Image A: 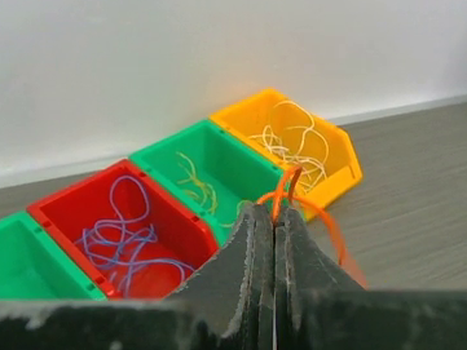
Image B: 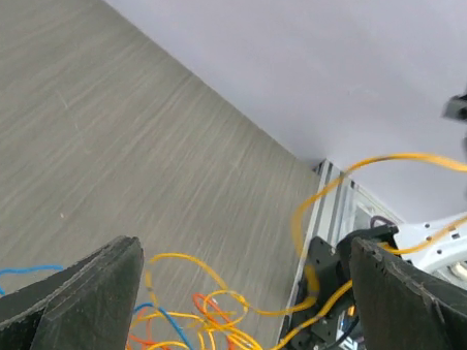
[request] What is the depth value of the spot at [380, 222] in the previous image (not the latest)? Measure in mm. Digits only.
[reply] 644
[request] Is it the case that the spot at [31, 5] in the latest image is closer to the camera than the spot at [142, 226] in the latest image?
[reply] nope
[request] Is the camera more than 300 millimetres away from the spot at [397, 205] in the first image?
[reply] yep
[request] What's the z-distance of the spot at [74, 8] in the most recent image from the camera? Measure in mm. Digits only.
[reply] 633
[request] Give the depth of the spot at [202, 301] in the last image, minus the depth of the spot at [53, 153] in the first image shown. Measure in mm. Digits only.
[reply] -231
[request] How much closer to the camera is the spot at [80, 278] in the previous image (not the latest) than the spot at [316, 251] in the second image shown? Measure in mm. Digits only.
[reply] 146
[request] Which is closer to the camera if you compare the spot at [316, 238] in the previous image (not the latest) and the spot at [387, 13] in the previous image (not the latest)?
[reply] spot at [316, 238] in the previous image (not the latest)
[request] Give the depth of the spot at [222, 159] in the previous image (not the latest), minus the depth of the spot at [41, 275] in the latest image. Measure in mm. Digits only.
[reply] 265
